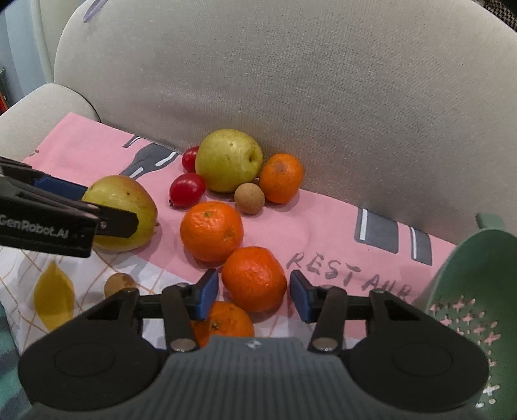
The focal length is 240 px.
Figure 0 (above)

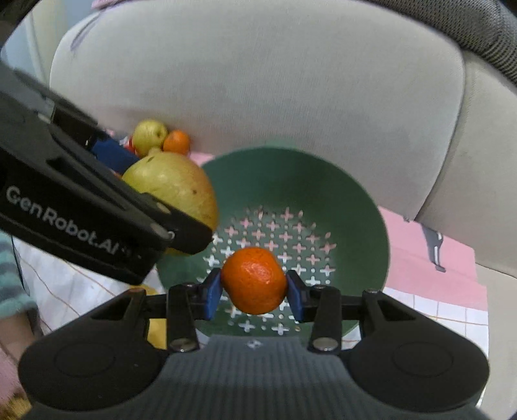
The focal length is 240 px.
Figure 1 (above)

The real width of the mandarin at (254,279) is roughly 32 mm.
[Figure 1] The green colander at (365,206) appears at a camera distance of 216 mm.
